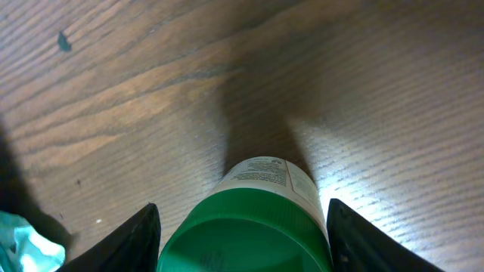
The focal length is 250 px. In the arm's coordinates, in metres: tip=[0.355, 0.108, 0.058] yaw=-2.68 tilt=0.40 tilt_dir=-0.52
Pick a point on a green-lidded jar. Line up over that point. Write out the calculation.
Green-lidded jar: at (266, 199)
Going straight down, the gripper lands at: (263, 177)
Offset right in the picture ≈ 0.011 m
Offset up in the picture ≈ 0.013 m, after correcting for the viewing angle (in raw pixels, the point is below the landing spot)
Picture right, in the arm's axes = (cos(yaw), sin(yaw)) = (cos(-2.68), sin(-2.68)) = (-0.895, -0.445)
Picture up, in the arm's axes = (-sin(yaw), cos(yaw)) = (0.445, -0.895)
Move = offset right × picture right + offset up × picture up = 0.011 × (-0.895, -0.445) + 0.013 × (0.445, -0.895) = (-0.004, -0.017) m
Target = tip + move = (0.355, 0.108) + (-0.004, -0.017) = (0.351, 0.091) m
Distance to move = √((-0.004)² + (-0.017)²) = 0.017 m
Lined up before the move (within 0.02 m)? 0.017 < 0.02, so yes
